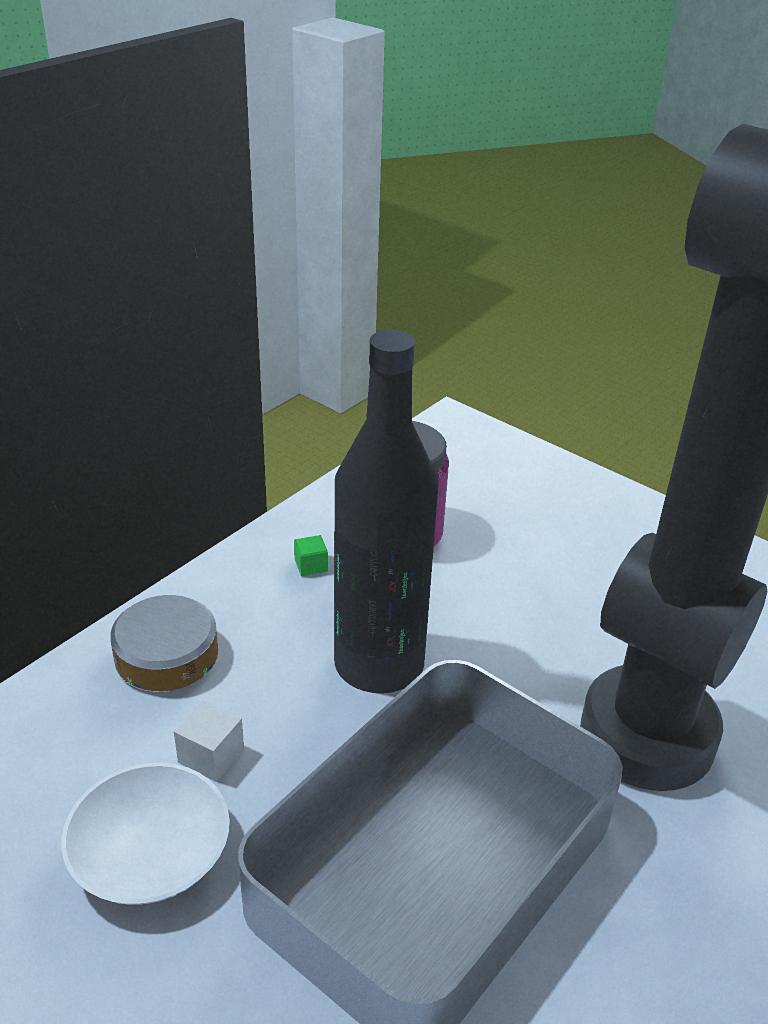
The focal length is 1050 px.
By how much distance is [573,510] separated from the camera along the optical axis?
1052mm

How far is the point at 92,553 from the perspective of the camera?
133.5 centimetres

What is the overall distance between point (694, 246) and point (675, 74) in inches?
163.10

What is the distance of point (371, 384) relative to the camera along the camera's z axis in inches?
27.94

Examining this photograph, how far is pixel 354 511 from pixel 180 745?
0.713 feet

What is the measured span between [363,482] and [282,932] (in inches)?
11.73

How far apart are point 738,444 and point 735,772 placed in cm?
30.6

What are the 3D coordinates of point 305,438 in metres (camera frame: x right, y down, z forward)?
(-0.191, -0.179, 2.562)

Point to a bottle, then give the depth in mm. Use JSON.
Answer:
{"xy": [384, 532], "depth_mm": 749}

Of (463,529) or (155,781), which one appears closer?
(155,781)

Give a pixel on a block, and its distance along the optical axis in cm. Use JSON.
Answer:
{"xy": [209, 740], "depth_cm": 76.3}

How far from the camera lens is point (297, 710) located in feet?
2.739

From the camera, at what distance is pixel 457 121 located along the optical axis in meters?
4.127

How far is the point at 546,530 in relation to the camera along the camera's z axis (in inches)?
40.37

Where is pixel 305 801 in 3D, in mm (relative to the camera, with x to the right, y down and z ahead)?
(-54, 198, 718)

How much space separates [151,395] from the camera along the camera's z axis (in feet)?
4.262

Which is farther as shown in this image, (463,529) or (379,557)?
(463,529)

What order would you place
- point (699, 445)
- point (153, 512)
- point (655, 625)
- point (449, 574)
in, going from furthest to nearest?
point (153, 512) > point (449, 574) > point (655, 625) > point (699, 445)

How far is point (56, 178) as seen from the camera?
106.6cm
